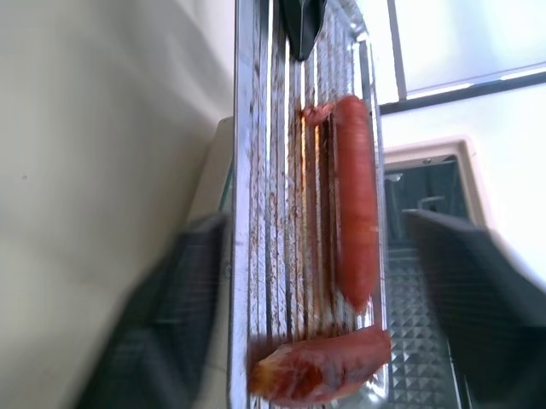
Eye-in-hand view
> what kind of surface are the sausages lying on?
They're on a ridged metal surface with raised edges.
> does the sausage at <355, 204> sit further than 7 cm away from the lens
yep
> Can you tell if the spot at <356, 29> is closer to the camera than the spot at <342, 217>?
nope
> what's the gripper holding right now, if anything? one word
Nothing
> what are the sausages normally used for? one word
Eating
